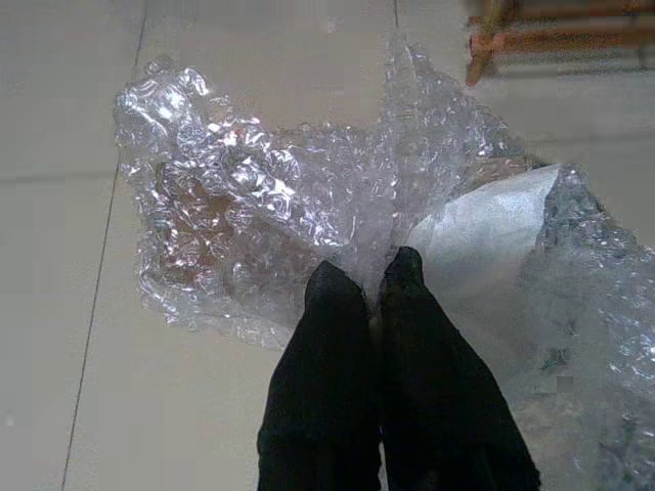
Q: Is the camera more than 20 in away from the surface at [189, 402]? (Y/N)
A: Y
Q: Let me know the depth of the surface at [124, 40].
A: 35.6 in
Q: Guess how far the surface at [224, 264] is from the lens.
A: 4.6 in
Q: Which object lies further away from the lens, the surface at [328, 221] or the surface at [601, 62]?
A: the surface at [601, 62]
Q: What is the depth value of the surface at [356, 187]?
A: 3.9 in
Q: How far away does the surface at [377, 317] sit from the point where this was shot?
A: 3.3 in
